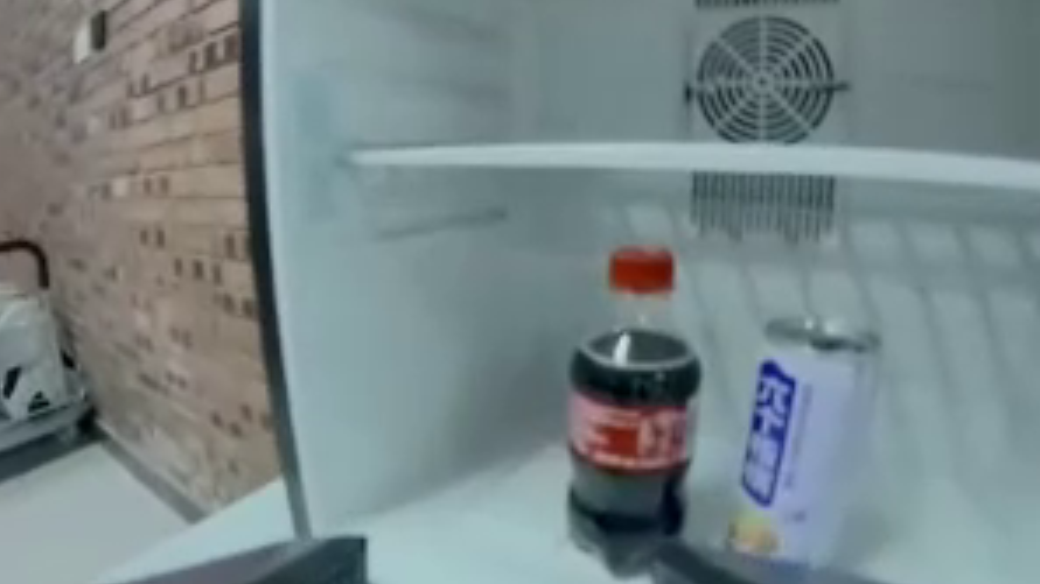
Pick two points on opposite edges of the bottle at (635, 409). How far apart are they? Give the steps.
True span ≈ 5.3 cm
Edge pixels: (568, 404), (690, 414)
Span in pixels = √((690 − 568)² + (414 − 404)²) = 122 px
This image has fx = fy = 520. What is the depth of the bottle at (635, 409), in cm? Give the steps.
Depth = focal length × true span ÷ span in pixels = 520 × 5.3 ÷ 122 = 22.6 cm
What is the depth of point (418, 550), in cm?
27.3
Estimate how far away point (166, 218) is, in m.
1.084
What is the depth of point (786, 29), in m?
0.267
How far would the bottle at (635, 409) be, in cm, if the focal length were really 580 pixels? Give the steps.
Depth = focal length × true span ÷ span in pixels = 580 × 5.3 ÷ 122 = 25.2 cm
